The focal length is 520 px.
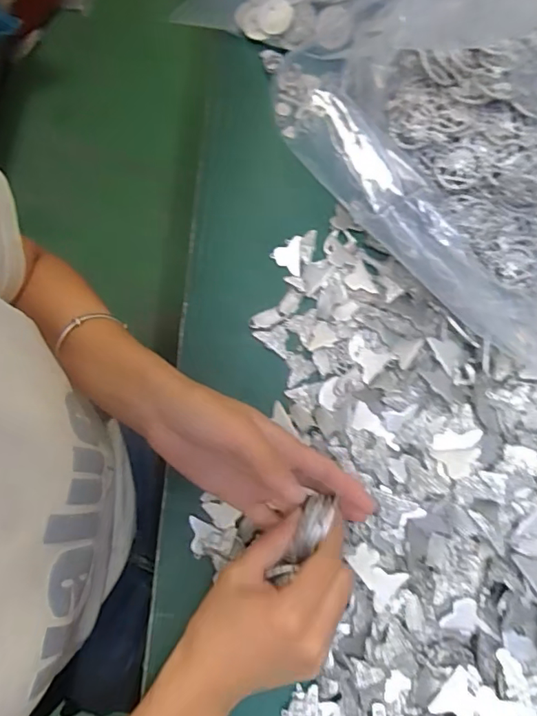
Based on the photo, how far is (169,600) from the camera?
413 millimetres

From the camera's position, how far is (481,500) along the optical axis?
41.0 cm

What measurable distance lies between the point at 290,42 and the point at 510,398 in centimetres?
40.1

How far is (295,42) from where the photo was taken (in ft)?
1.649

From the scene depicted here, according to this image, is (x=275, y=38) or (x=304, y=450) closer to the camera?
(x=304, y=450)

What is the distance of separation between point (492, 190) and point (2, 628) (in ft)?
1.398

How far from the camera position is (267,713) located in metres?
0.403

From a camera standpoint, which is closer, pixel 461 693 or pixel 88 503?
pixel 88 503

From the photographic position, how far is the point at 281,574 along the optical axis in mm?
329

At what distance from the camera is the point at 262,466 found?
0.300 meters

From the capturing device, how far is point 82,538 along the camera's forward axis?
0.310m

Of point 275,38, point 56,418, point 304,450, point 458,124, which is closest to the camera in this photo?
point 56,418

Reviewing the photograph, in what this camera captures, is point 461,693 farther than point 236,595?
Yes

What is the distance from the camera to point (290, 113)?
0.501 m

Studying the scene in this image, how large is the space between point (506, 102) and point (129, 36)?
4.280 feet

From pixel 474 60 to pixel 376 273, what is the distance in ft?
0.606

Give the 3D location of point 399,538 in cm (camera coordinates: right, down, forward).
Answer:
(9.9, 13.6, 41.4)

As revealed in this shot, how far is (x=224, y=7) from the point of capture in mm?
504

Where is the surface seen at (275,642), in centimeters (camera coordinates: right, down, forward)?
(0.3, 15.5, 30.0)

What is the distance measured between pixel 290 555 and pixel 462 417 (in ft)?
0.628

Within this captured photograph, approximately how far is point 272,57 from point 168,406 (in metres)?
0.399

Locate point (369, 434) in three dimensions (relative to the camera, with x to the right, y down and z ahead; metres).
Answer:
(0.081, 0.061, 0.434)

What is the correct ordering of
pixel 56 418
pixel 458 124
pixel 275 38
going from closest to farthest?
pixel 56 418 < pixel 458 124 < pixel 275 38
